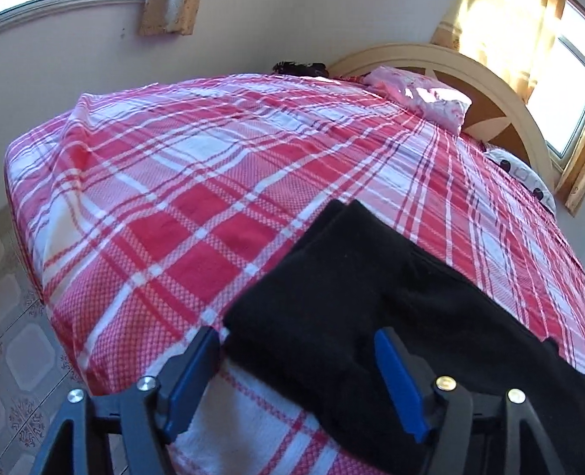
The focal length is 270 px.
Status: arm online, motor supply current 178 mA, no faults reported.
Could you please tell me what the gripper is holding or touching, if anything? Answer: The gripper doesn't appear to be holding anything; its open fingers are near the dark cloth on the bed.
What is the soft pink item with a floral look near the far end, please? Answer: A pillow
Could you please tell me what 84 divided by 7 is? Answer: 84 divided by 7 is 12.
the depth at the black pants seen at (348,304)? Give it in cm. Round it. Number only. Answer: 12
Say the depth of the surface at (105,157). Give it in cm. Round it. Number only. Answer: 19
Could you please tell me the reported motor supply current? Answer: 178 mA
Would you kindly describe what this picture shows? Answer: A bed with a red and white plaid cover has a dark folded garment on it, with pillows and a curved wooden headboard at the far end and gripper fingers in the foreground.
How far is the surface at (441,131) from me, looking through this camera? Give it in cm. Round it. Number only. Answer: 97
